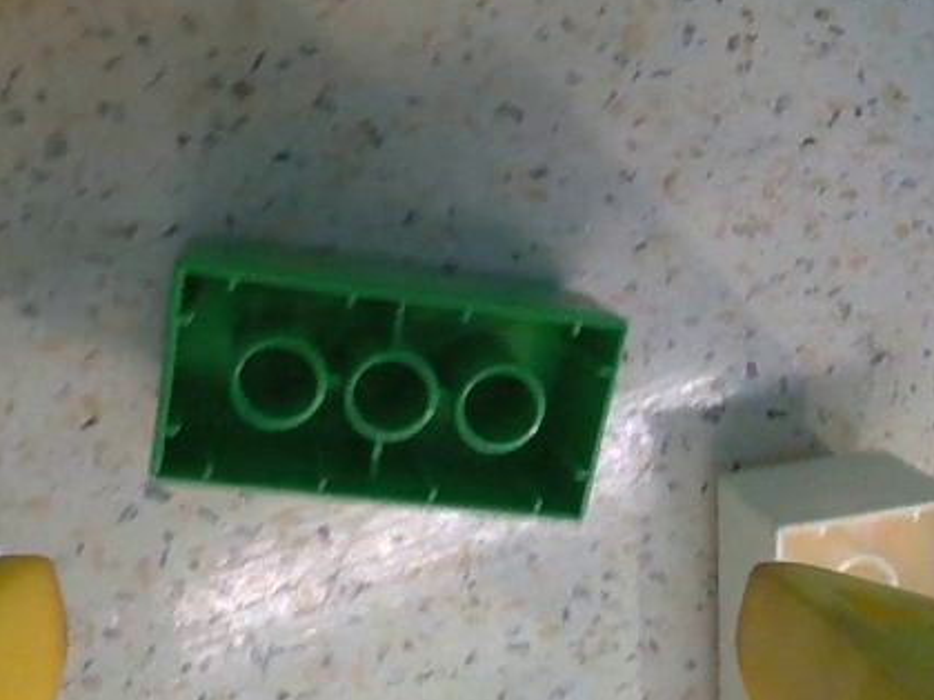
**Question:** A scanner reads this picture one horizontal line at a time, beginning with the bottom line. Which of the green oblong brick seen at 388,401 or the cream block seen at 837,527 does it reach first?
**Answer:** the cream block

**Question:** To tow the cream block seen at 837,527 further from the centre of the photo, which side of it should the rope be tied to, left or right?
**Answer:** right

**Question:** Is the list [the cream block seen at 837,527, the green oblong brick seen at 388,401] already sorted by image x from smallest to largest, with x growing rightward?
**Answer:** no

